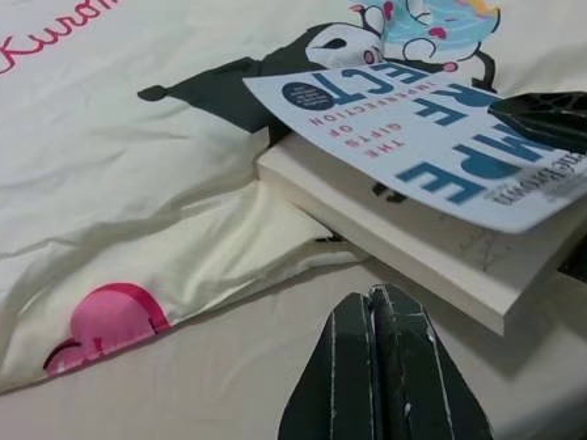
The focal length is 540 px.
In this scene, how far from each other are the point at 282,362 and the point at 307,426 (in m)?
0.237

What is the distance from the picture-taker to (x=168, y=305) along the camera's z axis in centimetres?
30.8

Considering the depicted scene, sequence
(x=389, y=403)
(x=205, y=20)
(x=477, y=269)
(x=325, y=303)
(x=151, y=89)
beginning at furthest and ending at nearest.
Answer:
1. (x=205, y=20)
2. (x=151, y=89)
3. (x=325, y=303)
4. (x=477, y=269)
5. (x=389, y=403)

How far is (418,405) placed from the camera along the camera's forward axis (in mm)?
69

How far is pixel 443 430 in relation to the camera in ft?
0.217

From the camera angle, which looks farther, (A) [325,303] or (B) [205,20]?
(B) [205,20]

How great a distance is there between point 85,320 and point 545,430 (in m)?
0.265

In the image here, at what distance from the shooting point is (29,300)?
293 mm

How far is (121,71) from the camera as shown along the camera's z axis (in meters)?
0.380

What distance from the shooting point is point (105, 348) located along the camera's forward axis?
30.4cm

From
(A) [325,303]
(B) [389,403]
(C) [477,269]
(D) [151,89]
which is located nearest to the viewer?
(B) [389,403]

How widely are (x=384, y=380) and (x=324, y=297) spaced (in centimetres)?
24.9

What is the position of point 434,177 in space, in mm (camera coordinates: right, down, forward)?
(71, -21, 268)

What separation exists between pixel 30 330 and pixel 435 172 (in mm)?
227

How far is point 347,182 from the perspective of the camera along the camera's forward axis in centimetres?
33.5

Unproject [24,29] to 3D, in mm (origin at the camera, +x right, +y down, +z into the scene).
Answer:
(-193, -137, 414)

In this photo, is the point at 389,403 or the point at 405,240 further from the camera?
the point at 405,240

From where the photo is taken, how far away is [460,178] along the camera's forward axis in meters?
0.264

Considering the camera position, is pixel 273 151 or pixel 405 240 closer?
pixel 405 240

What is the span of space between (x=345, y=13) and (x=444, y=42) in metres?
0.081

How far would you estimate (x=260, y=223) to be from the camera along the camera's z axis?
33.2 cm

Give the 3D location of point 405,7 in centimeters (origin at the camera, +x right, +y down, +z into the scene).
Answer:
(9.3, -17.3, 44.6)

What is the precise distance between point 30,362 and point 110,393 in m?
0.045
